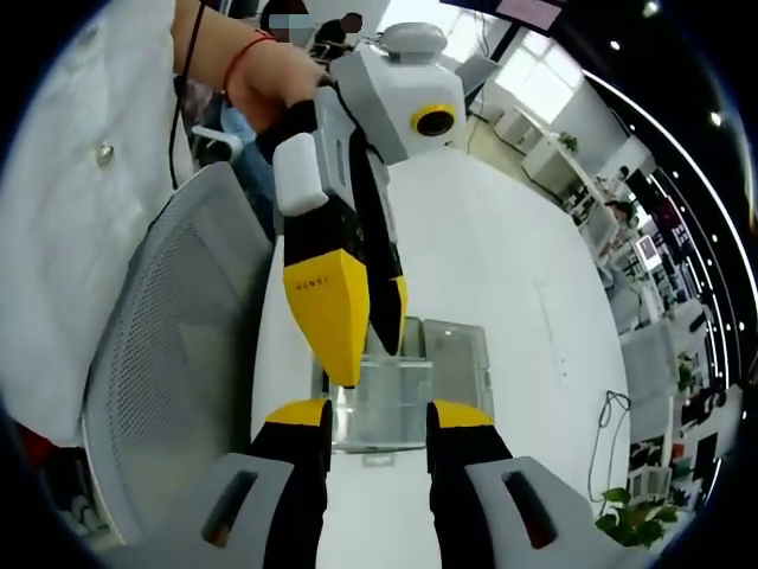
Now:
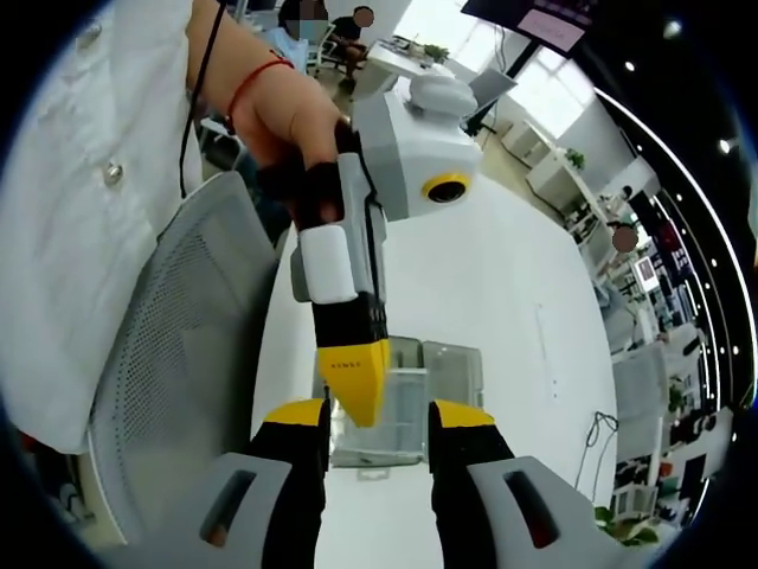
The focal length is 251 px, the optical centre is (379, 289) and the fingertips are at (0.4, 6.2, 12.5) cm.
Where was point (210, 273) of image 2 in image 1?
[205, 263]
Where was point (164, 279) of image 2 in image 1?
[158, 265]
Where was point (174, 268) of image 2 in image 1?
[168, 255]
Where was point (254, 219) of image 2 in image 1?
[248, 212]
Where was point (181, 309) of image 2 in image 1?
[177, 299]
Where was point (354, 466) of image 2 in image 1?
[359, 452]
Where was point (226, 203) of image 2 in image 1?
[219, 193]
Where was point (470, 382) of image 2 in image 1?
[475, 361]
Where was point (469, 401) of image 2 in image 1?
[475, 381]
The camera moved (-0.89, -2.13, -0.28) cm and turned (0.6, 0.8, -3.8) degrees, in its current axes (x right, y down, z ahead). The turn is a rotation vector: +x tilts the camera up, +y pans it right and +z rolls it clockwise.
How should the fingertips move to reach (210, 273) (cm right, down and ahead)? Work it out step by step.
In image 1: (205, 263)
Lens distortion: too large to triangulate
Estimated depth ≈ 21.6 cm
Right of the camera ≈ -17.4 cm
Down from the camera ≈ -1.7 cm
From the fingertips = (right, down, depth) - fingertips = (-17.4, -1.7, 21.6) - (0.4, 6.2, 12.5) = (-17.8, -7.9, 9.1) cm
Between the fingers? no
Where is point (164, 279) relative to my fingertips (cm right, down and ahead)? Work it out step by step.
In image 1: (158, 265)
Lens distortion: too large to triangulate
Estimated depth ≈ 15.5 cm
Right of the camera ≈ -18.4 cm
Down from the camera ≈ -0.9 cm
From the fingertips = (right, down, depth) - fingertips = (-18.4, -0.9, 15.5) - (0.4, 6.2, 12.5) = (-18.8, -7.1, 3.0) cm
Between the fingers? no
